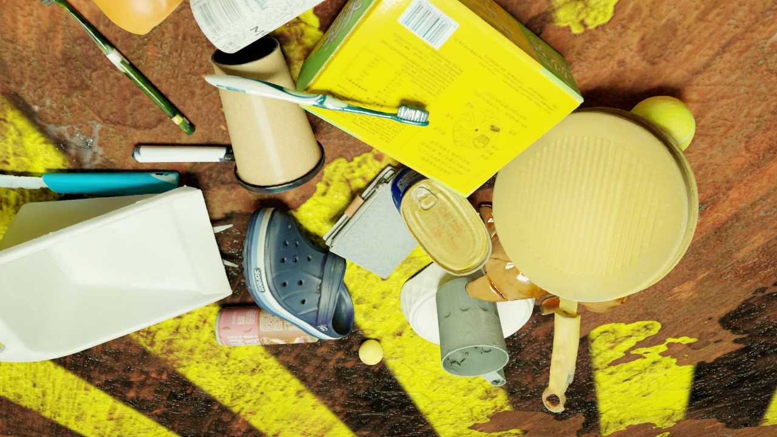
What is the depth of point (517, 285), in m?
0.636
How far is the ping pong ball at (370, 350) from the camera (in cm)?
92.1
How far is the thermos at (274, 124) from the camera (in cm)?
53.1
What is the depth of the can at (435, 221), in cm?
63.4
